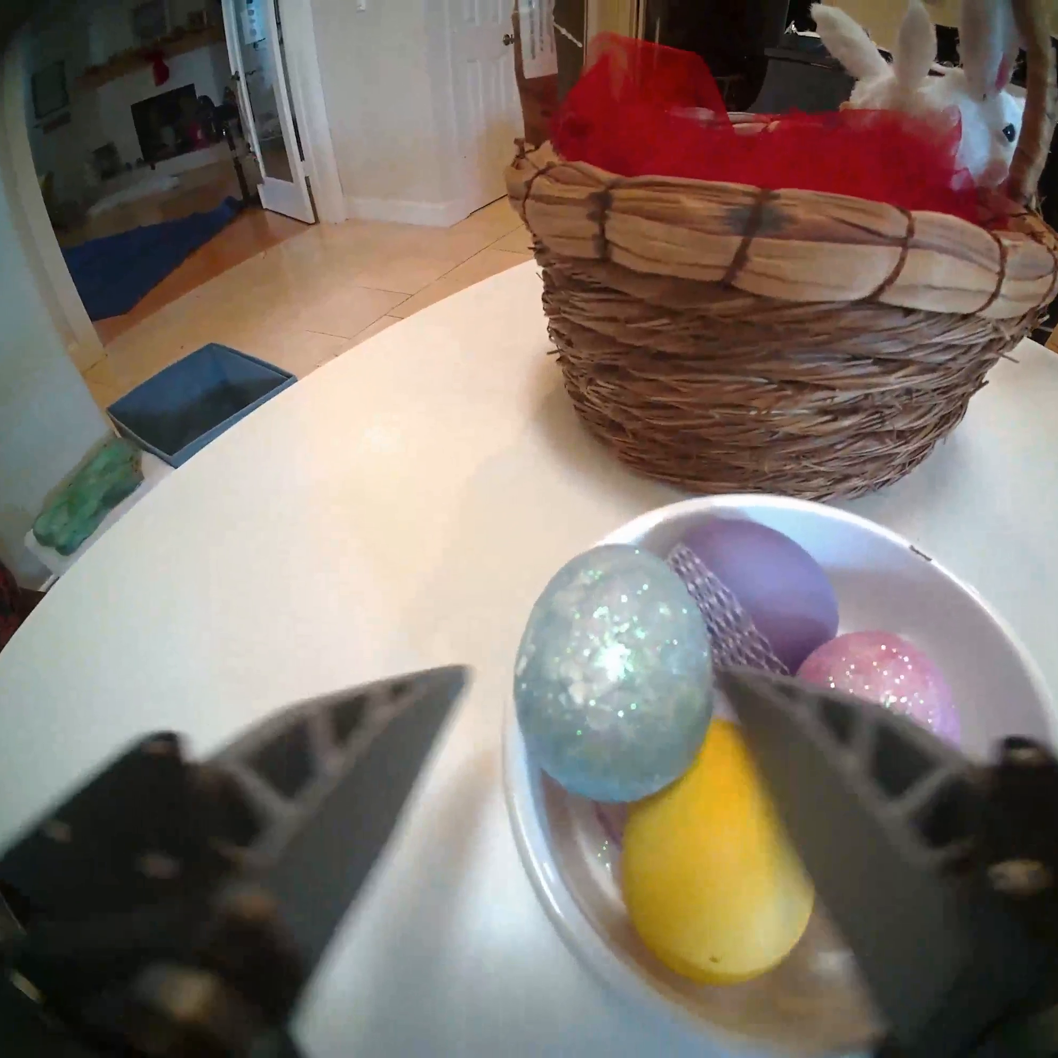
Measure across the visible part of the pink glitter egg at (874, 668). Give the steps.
Actual size ≈ 3.4 cm
Edge pixels: (819, 646), (952, 700)
Apparent size = √((952 − 819)² + (700 − 646)²) = 144 px
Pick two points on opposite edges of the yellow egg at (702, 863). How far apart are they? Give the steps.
Actual size ≈ 4.0 cm
Edge pixels: (667, 787), (756, 977)
Apparent size = √((756 − 667)² + (977 − 787)²) = 210 px
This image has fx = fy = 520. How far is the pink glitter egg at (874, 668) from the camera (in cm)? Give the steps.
Depth = focal length × actual size / apparent size = 520 × 3.4 / 144 = 12.3 cm
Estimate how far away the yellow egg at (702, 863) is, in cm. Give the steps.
Depth = focal length × actual size / apparent size = 520 × 4.0 / 210 = 9.9 cm
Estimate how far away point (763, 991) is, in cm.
9.5
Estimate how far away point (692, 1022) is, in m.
0.076
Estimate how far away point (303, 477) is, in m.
0.236
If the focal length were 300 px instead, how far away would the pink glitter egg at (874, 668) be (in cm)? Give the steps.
Depth = focal length × actual size / apparent size = 300 × 3.4 / 144 = 7.1 cm
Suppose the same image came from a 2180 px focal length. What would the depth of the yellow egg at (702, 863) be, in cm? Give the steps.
Depth = focal length × actual size / apparent size = 2180 × 4.0 / 210 = 41.5 cm
